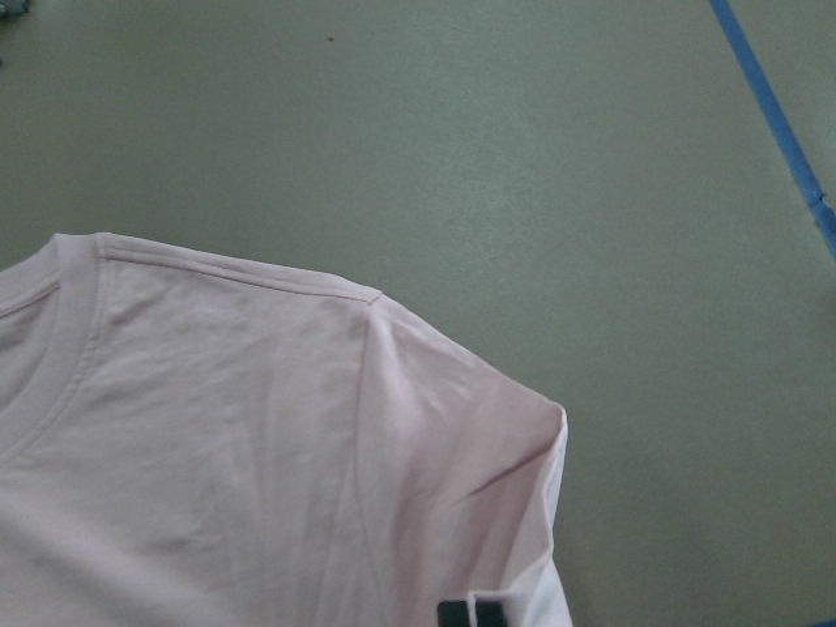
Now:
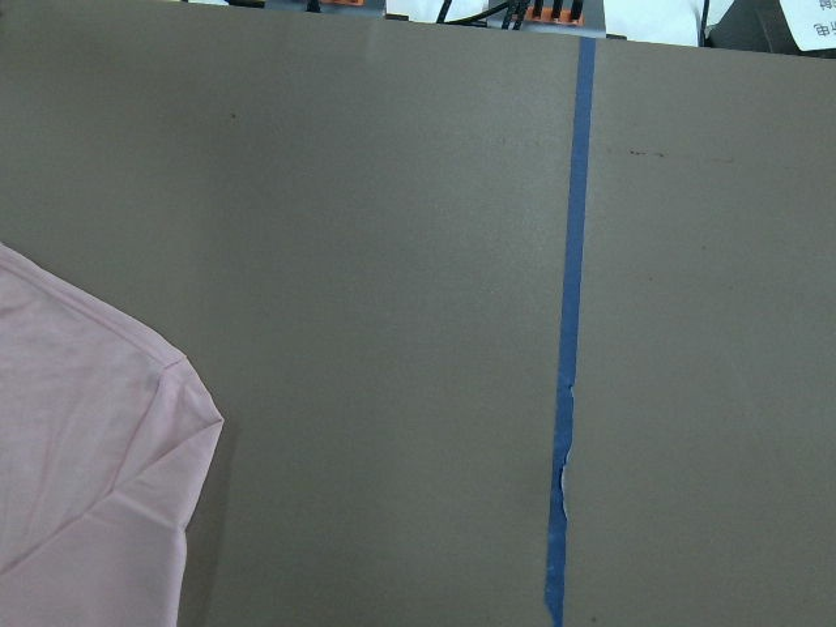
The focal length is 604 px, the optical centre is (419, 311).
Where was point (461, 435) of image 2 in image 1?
[733, 277]
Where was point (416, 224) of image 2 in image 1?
[575, 85]
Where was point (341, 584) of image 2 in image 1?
[681, 486]
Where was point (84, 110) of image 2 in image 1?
[158, 75]
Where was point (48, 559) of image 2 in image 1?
[306, 583]
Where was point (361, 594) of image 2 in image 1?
[710, 490]
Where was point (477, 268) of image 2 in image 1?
[662, 108]
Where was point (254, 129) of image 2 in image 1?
[359, 44]
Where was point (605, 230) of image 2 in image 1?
[771, 38]
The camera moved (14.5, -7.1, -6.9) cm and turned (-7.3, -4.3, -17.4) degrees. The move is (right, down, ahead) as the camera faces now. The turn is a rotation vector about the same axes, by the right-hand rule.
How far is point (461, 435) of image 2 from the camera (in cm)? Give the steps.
Same point in image 1: (733, 277)
Lens distortion: small
Corrected for the turn = (733, 277) rotated by (7.3, 4.3, 17.4) degrees = (802, 305)
Shift in x = 802 − 461 = 341 px
Pixels from centre = 802 − 419 = 383 px
Depth = (focal length × move right − pixels from centre × move ahead) ÷ shift = (604 × 14.5 − 383 × (-6.9)) ÷ 341 = (8758 − (-2642.7)) ÷ 341 = 11400.7 ÷ 341 = 33.4 cm
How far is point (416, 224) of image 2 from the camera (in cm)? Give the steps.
Same point in image 1: (575, 85)
Lens distortion: small
Corrected for the turn = (575, 85) rotated by (7.3, 4.3, 17.4) degrees = (712, 56)
Shift in x = 712 − 416 = 296 px
Pixels from centre = 712 − 419 = 293 px
Depth = (focal length × move right − pixels from centre × move ahead) ÷ shift = (604 × 14.5 − 293 × (-6.9)) ÷ 296 = (8758 − (-2021.7)) ÷ 296 = 10779.7 ÷ 296 = 36.4 cm
